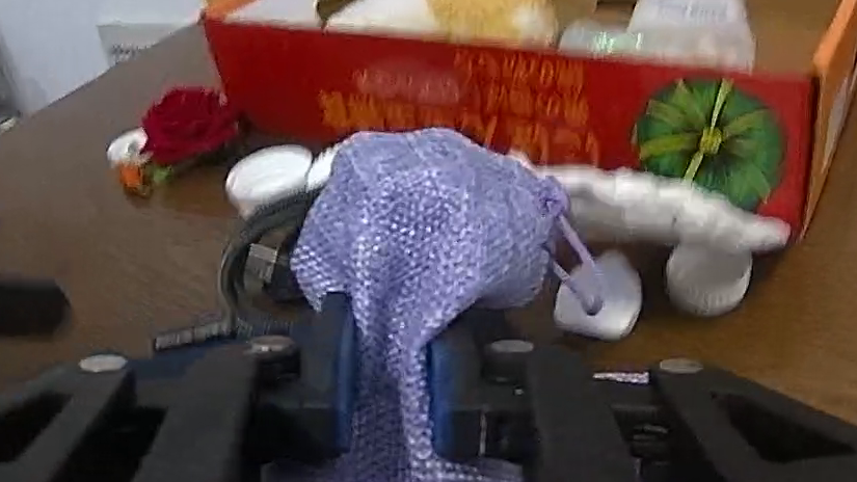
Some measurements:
Q: Could you tell me whether the red flower seen at [188, 122] would fit into a gap 11 cm wide? Format: JSON
A: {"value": true}
Q: Give me the range from the camera to the red flower seen at [188, 122]. Use centimeters. Format: JSON
A: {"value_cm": 41.1}
Q: Compute the norm of the vector from the purple knit cloth seen at [425, 224] to the red flower seen at [188, 122]. Use centimeters. Format: JSON
A: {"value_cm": 30.7}
Q: ok so the red cardboard box seen at [753, 135] and the purple knit cloth seen at [425, 224], which one is further away from the camera in this shot
Format: JSON
A: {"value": "red cardboard box"}
